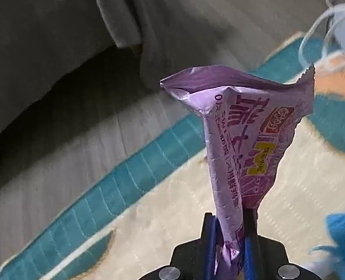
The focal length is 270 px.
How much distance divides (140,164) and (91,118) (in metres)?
0.51

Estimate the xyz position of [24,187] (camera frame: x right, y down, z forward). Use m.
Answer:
(-0.432, 0.127, 0.696)

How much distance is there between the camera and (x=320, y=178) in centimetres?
19.7

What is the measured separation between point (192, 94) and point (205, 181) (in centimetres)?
16.1

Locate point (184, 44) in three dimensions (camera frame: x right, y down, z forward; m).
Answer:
(0.027, -0.274, 0.757)

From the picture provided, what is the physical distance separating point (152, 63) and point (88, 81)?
11.20 inches

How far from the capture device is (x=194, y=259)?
85 millimetres

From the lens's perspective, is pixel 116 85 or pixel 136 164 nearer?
pixel 136 164

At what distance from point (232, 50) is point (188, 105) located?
0.65 meters

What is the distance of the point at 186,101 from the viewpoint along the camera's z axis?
82 mm

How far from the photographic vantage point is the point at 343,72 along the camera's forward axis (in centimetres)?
23.5

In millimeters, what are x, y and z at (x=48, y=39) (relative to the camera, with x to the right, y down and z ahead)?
(-293, -225, 552)

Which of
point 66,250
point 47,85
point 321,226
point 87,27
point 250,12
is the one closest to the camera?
point 321,226

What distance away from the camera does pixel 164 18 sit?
710 mm

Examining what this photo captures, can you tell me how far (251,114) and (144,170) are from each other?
183 mm

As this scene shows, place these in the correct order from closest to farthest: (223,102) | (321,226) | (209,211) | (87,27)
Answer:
(223,102) → (321,226) → (209,211) → (87,27)

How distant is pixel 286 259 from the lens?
0.08 metres

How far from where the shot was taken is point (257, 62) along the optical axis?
61.6 centimetres

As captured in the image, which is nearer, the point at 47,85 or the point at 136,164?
the point at 136,164

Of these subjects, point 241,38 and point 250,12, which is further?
point 250,12

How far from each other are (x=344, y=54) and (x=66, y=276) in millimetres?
377

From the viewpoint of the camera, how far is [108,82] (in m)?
0.79

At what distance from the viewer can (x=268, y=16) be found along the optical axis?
70.9 centimetres
